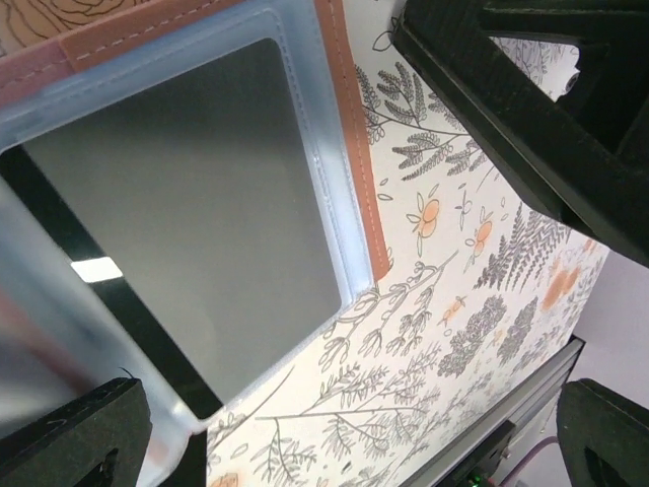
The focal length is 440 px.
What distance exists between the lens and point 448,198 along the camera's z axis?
0.596ft

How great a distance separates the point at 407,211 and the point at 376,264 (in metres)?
0.02

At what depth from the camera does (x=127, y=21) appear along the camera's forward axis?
0.08 m

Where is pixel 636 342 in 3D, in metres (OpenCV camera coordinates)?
(0.392, 0.124, 0.528)

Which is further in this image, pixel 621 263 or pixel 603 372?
pixel 603 372

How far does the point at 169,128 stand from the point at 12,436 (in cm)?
5.9

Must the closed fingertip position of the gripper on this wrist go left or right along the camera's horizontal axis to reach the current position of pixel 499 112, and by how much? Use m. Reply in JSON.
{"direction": "right", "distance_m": 0.031}

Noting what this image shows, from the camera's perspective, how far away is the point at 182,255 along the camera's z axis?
0.10 m

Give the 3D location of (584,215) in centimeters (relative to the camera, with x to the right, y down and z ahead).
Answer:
(5.8, -0.6, 9.5)

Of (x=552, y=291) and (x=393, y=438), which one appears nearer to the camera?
(x=393, y=438)

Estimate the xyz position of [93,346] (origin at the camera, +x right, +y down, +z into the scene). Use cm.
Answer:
(-4.9, 2.2, 9.6)

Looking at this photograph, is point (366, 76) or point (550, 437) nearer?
point (366, 76)

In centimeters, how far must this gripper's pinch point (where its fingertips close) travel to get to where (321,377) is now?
8.1

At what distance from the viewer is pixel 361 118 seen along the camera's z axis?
0.13 metres

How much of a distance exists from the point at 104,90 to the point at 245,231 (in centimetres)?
4.5

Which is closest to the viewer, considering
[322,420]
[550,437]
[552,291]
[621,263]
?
[322,420]

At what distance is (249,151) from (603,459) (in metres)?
0.09

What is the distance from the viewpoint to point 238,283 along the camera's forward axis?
117 millimetres

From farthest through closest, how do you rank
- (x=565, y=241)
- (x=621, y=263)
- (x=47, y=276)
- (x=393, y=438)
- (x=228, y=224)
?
(x=621, y=263) → (x=565, y=241) → (x=393, y=438) → (x=228, y=224) → (x=47, y=276)

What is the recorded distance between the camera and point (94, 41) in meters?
0.08

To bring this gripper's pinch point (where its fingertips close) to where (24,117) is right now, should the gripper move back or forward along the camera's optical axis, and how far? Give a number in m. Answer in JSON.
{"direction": "back", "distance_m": 0.023}

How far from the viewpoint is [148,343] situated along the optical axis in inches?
4.12

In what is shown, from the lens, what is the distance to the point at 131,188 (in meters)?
0.09

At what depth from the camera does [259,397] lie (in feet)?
0.50

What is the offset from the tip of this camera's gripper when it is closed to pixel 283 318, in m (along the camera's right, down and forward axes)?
(-0.019, -0.011, 0.040)

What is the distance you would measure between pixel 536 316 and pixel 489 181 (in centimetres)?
20.9
